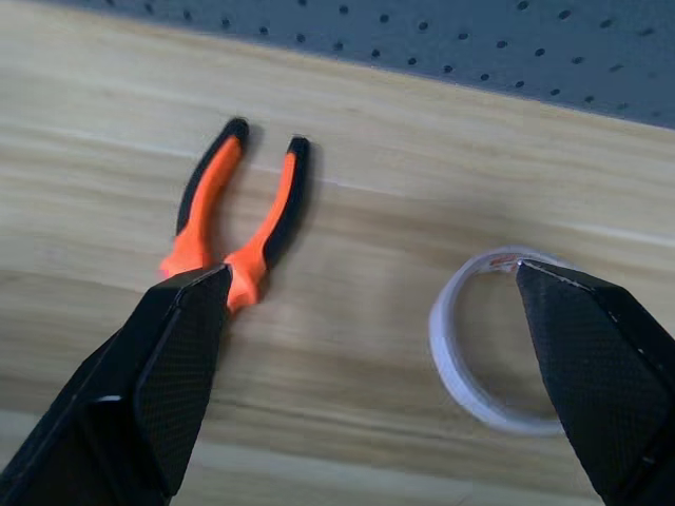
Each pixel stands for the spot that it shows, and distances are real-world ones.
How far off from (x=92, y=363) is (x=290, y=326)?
0.13 meters

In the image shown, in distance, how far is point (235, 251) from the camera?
0.20 metres

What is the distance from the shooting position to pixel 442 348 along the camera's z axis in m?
0.18

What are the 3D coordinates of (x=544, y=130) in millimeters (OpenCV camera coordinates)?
(140, -79, 265)

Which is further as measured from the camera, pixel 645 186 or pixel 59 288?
pixel 645 186

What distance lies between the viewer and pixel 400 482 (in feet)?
0.54

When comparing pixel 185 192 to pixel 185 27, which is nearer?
pixel 185 192

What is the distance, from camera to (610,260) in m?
0.23

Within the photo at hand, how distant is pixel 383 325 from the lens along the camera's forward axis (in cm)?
19.3

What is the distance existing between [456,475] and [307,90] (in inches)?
8.78

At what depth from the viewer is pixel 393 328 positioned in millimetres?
192

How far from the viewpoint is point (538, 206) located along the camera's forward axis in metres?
0.24

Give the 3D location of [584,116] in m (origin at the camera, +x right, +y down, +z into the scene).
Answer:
(0.171, -0.091, 0.273)

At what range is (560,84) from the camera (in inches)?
11.41

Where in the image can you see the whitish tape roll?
(479, 358)

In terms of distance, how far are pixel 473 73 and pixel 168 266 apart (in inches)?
9.52

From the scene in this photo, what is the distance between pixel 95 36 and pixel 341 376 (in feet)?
0.85

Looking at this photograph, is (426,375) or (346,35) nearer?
(426,375)
